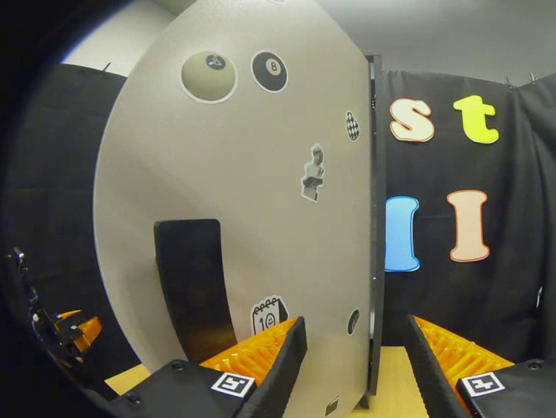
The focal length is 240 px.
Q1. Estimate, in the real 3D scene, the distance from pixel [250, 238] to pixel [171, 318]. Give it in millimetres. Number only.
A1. 85

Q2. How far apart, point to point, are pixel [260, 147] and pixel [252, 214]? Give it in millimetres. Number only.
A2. 58

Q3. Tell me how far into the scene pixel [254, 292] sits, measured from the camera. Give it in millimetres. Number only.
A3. 168

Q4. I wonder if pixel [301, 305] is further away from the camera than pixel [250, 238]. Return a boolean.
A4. true

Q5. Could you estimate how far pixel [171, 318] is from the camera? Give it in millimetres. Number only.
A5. 114

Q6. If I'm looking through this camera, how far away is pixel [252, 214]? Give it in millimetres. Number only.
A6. 174

